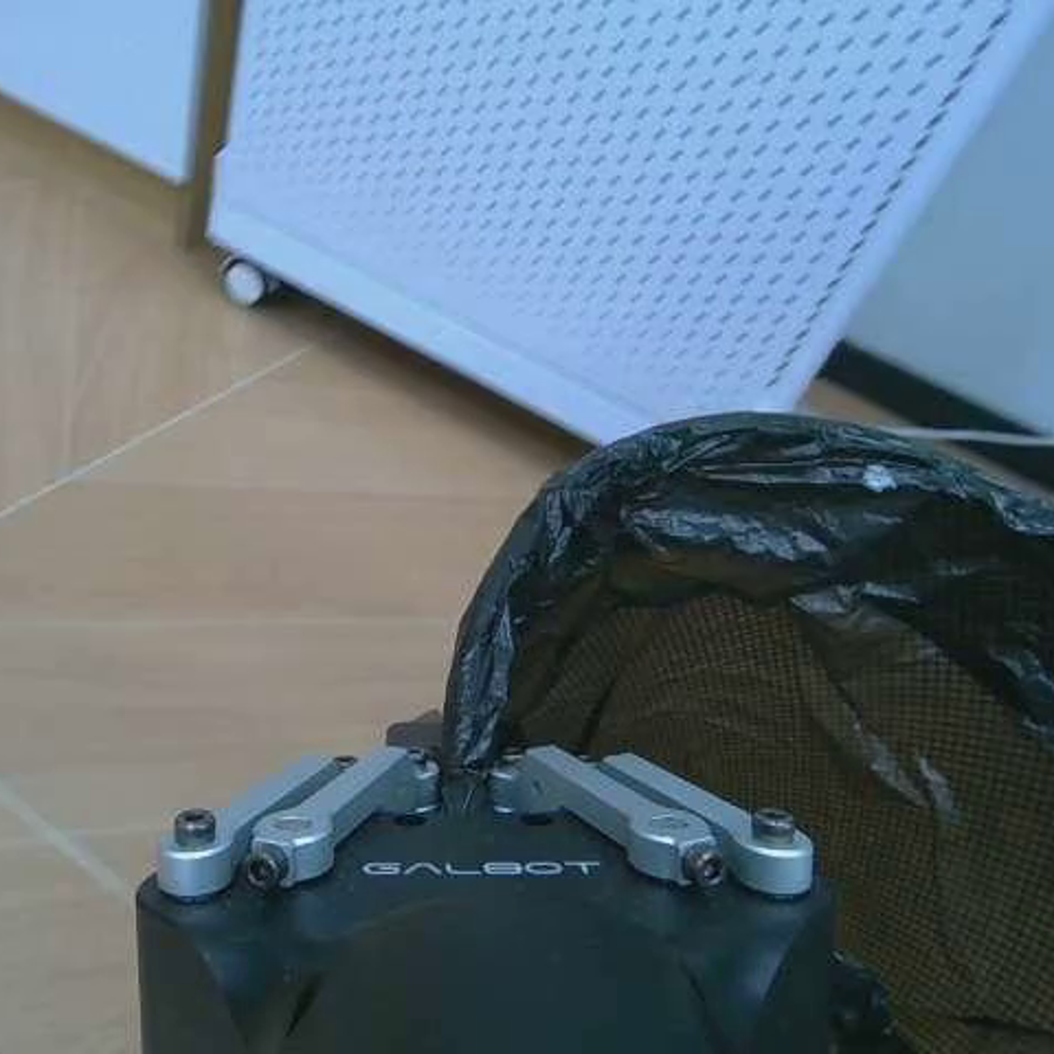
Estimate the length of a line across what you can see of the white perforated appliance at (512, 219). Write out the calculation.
Actual span ~ 59.3 cm
Edge pixels: (211, 219), (910, 219)
Span in pixels = 910 - 211 = 699 px
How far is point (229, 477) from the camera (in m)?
0.678
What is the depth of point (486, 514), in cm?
72.8
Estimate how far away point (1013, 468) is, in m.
1.070
